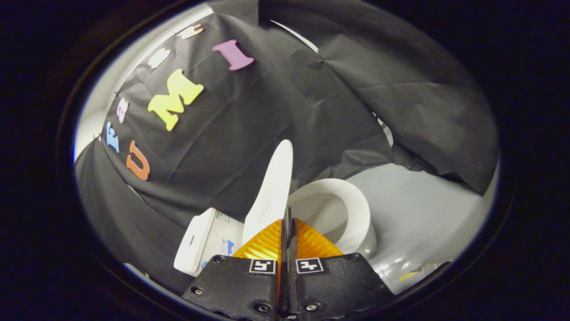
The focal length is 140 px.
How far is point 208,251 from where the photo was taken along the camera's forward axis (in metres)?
0.314

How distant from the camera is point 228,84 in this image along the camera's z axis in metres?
0.687

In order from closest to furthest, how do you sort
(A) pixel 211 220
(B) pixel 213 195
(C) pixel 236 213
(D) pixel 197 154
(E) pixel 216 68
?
(A) pixel 211 220 < (E) pixel 216 68 < (D) pixel 197 154 < (B) pixel 213 195 < (C) pixel 236 213

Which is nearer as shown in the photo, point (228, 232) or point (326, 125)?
point (228, 232)

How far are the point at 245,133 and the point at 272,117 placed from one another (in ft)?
0.672

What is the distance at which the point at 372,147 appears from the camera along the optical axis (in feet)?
3.137

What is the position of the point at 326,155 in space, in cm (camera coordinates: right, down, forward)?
(28.1, -6.1, 104.9)

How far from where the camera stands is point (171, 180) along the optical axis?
33.61 inches

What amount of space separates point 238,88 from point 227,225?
84.3 centimetres

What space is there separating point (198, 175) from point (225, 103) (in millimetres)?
622

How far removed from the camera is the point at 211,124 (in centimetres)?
77.7

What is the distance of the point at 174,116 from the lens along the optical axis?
0.662 metres

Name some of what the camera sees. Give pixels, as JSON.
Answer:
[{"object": "open bowl", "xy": [356, 209]}, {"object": "white toilet lid", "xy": [272, 187]}]

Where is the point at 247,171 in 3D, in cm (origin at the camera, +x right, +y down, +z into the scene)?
(-29.6, 7.4, 100.1)

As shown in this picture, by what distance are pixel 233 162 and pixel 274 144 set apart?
0.325 meters

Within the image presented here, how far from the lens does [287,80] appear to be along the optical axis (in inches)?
29.25

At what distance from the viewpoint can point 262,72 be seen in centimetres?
70.5
